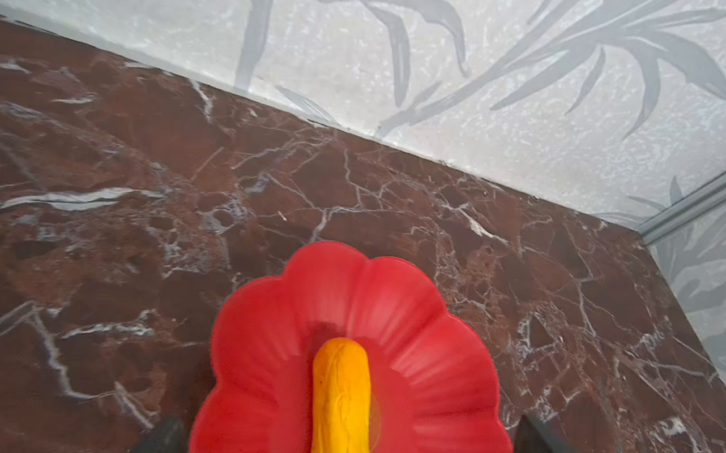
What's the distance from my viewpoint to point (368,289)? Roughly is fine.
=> 14 inches
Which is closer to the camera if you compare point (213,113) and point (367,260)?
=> point (367,260)
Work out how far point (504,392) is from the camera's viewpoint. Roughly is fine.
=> 16 inches
